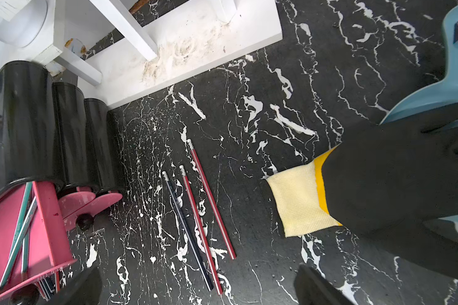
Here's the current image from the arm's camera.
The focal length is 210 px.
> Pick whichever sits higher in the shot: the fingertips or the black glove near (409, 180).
In the shot, the black glove near (409, 180) appears higher than the fingertips.
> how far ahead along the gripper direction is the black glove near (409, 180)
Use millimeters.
115 mm forward.
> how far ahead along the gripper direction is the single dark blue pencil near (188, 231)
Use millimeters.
184 mm forward.
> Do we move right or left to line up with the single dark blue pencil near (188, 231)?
left
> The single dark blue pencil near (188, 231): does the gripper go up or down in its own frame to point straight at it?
The gripper should go down.
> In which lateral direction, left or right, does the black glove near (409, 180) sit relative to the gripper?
Going by the photo, right.
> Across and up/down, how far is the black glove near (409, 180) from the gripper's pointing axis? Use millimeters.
Move 209 mm right and 22 mm down.
